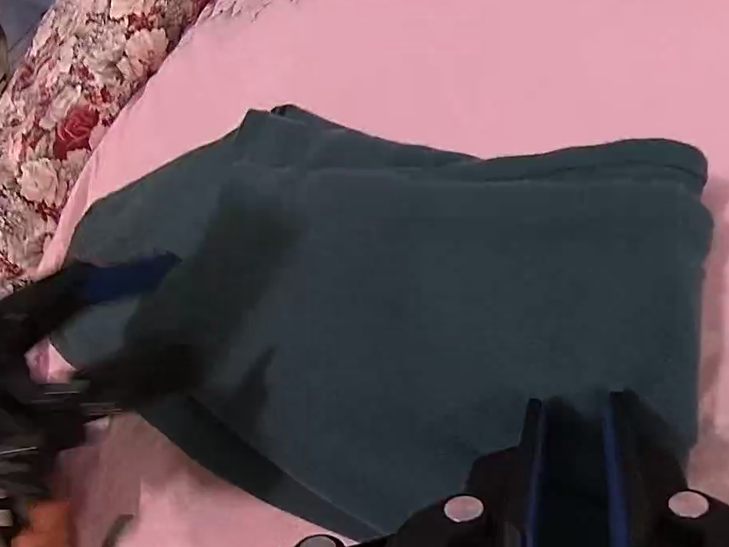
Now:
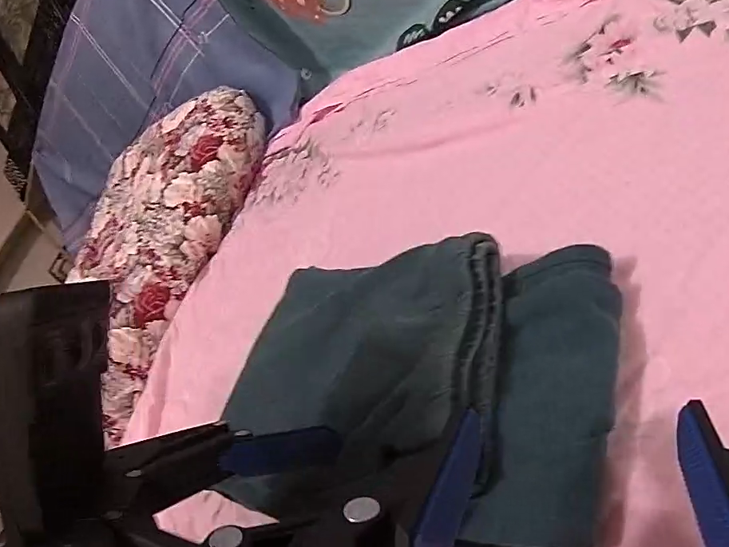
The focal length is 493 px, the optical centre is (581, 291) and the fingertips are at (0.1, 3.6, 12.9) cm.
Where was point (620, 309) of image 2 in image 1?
[710, 247]
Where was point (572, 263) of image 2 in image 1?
[662, 167]
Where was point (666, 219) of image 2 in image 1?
out of view
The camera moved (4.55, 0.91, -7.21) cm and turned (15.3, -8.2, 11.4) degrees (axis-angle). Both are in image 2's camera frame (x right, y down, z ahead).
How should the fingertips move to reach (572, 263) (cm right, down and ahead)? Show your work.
In image 1: (662, 167)
Lens distortion: small
Without the rotation = (662, 167) rotated by (-15.3, 8.2, -11.4) degrees = (719, 278)
Parallax in x = 719 − 572 = 147 px
Pixels from centre = 719 − 581 = 138 px
Depth = (focal length × move right − pixels from centre × move ahead) ÷ parallax = (493 × 4.55 − 138 × (-7.21)) ÷ 147 = (2243.15 − (-994.98)) ÷ 147 = 3238.13 ÷ 147 = 22.0 cm
Right of the camera = (x − centre x) × depth ÷ focal length = (572 − 581) × 22.0 ÷ 493 = -0.4 cm
Down from the camera = (y − centre y) × depth ÷ focal length = (263 − 291) × 22.0 ÷ 493 = -1.2 cm
Offset = (right, down, depth) − fingertips = (-0.4, -1.2, 22.0) − (0.1, 3.6, 12.9) = (-0.5, -4.8, 9.1) cm
Between the fingers? no
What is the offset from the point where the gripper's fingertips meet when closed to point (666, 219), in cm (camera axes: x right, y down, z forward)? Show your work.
In image 1: out of view, so can't triangulate
Estimated depth ≈ 24.4 cm
Right of the camera = (x − centre x) × depth ÷ focal length = (666 − 581) × 24.4 ÷ 493 = 4.2 cm
Down from the camera = (y − centre y) × depth ÷ focal length = (219 − 291) × 24.4 ÷ 493 = -3.6 cm
Offset = (right, down, depth) − fingertips = (4.2, -3.6, 24.4) − (0.1, 3.6, 12.9) = (4.1, -7.2, 11.5) cm
Between the fingers? no
